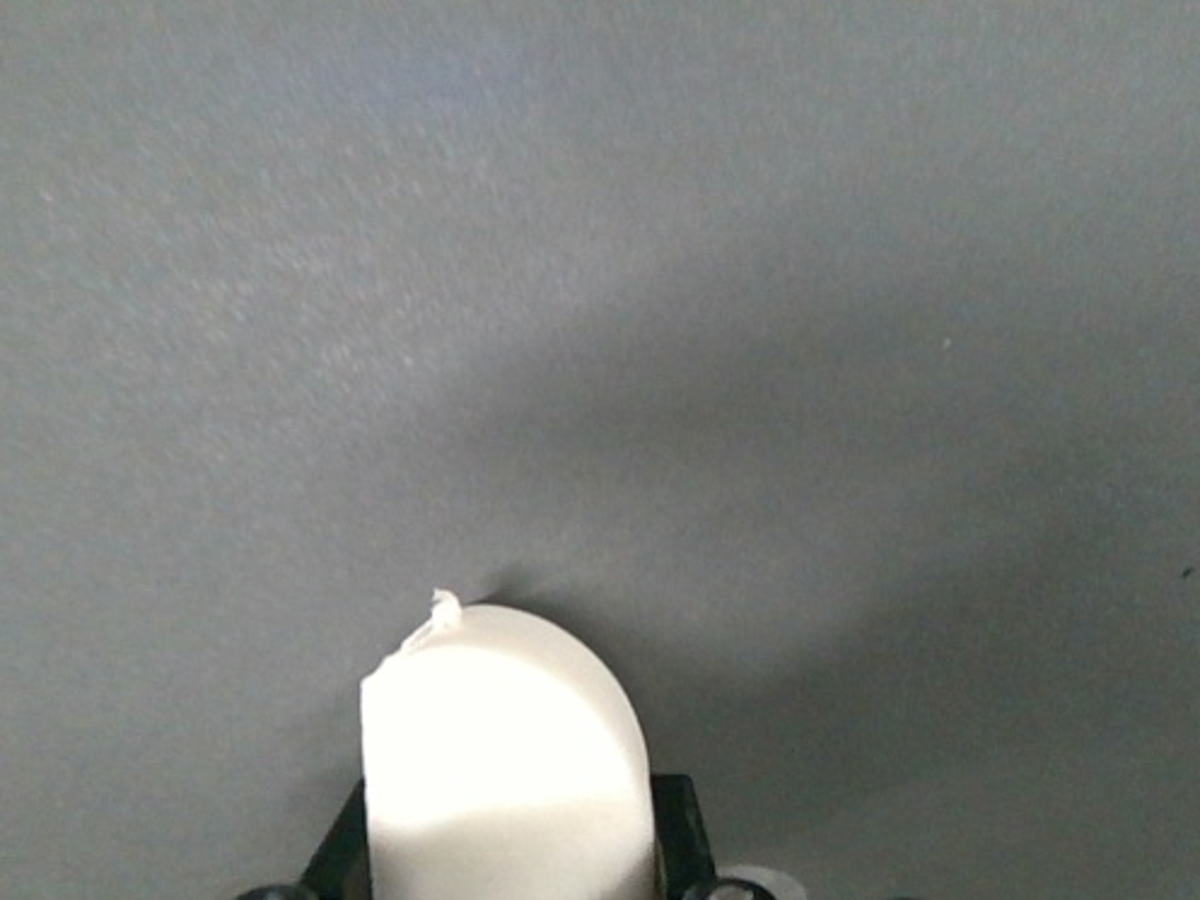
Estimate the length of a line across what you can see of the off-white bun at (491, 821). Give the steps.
Physical size ≈ 4.2 cm
Opposite edges: (369, 832), (652, 808)
Apparent size = √((652 - 369)² + (832 - 808)²) = 284 px
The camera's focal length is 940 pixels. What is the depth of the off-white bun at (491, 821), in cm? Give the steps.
Distance from the camera = focal length × physical size / apparent size = 940 × 4.2 / 284 = 13.9 cm
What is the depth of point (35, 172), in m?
0.152
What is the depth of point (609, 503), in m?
0.161
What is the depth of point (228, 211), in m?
0.152
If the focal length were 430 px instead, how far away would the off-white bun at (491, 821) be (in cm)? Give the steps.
Distance from the camera = focal length × physical size / apparent size = 430 × 4.2 / 284 = 6.4 cm
